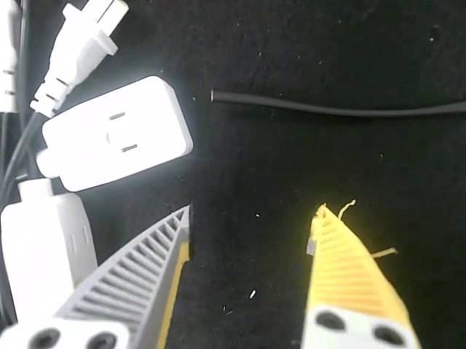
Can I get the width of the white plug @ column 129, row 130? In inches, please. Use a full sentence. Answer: The width across the white plug @ column 129, row 130 works out to 1.2 in.
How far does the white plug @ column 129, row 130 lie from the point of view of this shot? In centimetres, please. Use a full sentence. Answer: From where the picture was taken, the white plug @ column 129, row 130 is about 12.0 cm away.
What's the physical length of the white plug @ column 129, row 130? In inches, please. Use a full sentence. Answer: The span of the white plug @ column 129, row 130 along its longest direction is 2.2 in.
